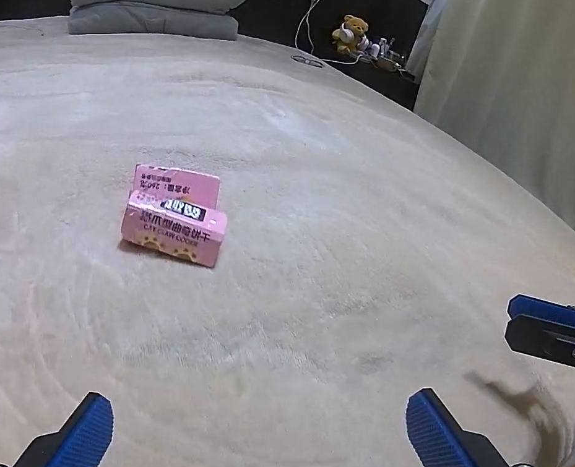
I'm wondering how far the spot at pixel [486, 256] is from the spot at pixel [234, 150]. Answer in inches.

about 12.3 in

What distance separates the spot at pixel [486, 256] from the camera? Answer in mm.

about 419 mm

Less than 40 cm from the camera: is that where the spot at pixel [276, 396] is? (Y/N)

Y

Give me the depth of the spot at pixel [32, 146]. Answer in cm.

about 27.6 cm

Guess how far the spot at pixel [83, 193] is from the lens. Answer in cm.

about 25.5 cm

